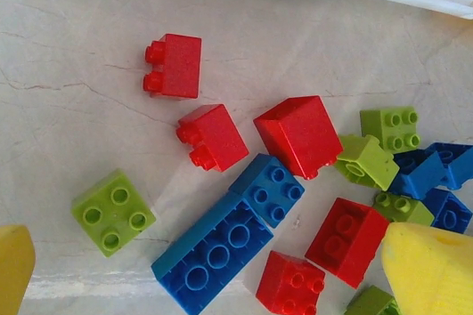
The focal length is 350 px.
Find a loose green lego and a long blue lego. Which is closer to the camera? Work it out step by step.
Loose green lego: pixel (112, 212), depth ≈ 17.7 cm
Long blue lego: pixel (214, 252), depth ≈ 19.7 cm
Depths: 17.7 < 19.7
Answer: loose green lego
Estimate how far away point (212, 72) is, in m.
0.217
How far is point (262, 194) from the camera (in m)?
0.204
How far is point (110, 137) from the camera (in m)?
0.196
